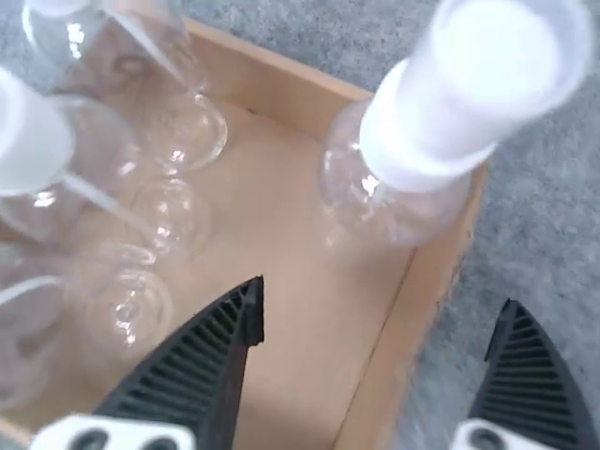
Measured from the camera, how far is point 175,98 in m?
0.212

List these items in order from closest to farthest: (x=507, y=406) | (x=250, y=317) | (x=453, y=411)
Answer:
(x=507, y=406) → (x=250, y=317) → (x=453, y=411)

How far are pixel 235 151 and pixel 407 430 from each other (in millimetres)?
153

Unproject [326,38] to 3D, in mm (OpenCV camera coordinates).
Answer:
(10, -100, 226)

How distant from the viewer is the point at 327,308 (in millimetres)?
192

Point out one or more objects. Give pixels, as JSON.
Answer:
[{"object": "capped bottle", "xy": [441, 104]}]

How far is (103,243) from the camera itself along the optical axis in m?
0.204

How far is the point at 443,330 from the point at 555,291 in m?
0.057

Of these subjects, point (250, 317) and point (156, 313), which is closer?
point (250, 317)

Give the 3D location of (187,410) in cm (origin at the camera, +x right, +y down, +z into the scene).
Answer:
(-2.4, 3.7, 8.4)

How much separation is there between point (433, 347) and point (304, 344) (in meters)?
0.059

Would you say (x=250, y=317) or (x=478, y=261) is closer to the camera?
(x=250, y=317)

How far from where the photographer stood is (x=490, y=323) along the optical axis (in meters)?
0.196

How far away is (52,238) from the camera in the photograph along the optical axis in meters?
0.204

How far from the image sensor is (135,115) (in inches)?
8.33

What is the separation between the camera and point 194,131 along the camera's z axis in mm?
211

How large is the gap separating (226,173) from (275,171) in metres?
0.024

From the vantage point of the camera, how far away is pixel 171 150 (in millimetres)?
211
